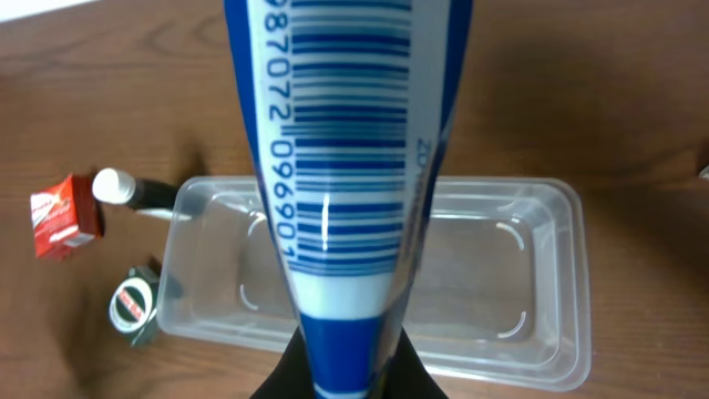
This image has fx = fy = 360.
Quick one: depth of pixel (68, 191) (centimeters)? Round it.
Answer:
I'd estimate 44 cm.
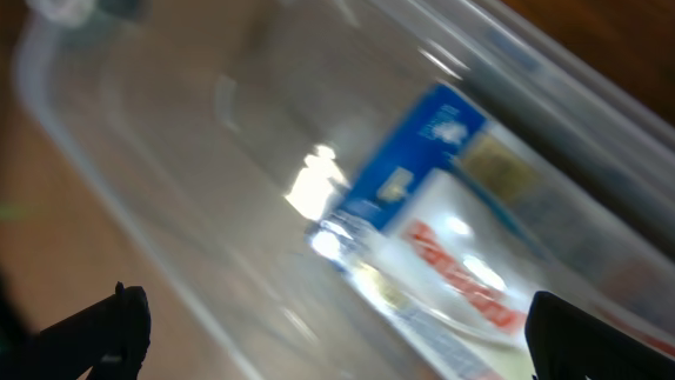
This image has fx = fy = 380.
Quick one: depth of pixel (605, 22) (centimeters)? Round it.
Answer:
I'd estimate 16 cm.
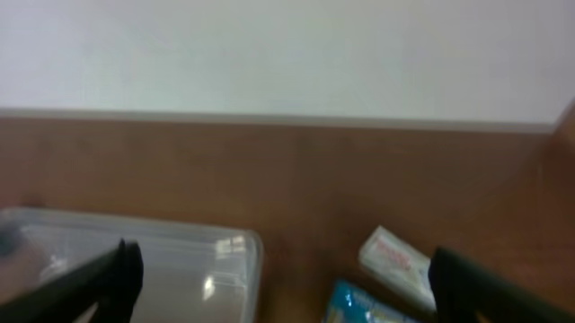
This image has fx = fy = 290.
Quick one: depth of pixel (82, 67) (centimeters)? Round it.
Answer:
I'd estimate 59 cm.
